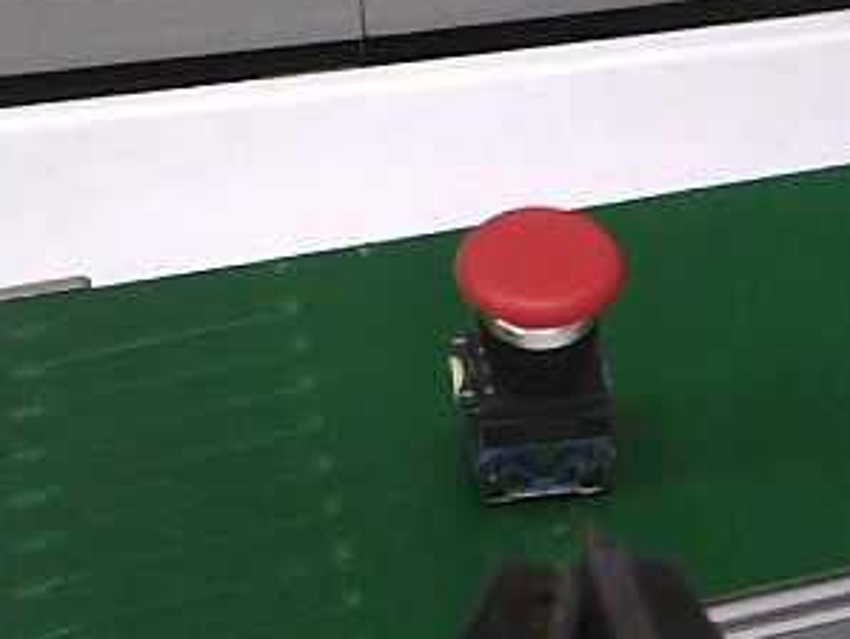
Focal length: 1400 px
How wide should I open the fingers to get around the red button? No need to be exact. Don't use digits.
four centimetres
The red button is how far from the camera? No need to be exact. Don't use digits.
thirty-one centimetres
